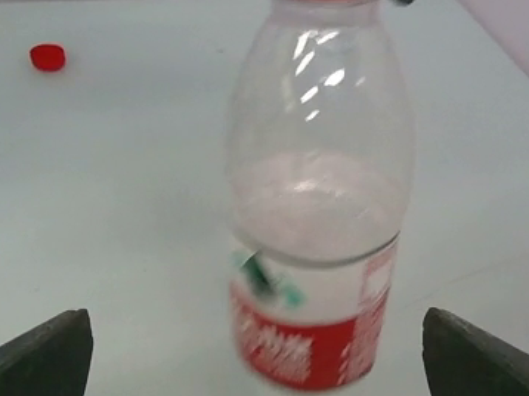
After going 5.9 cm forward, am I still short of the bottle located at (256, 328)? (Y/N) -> N.
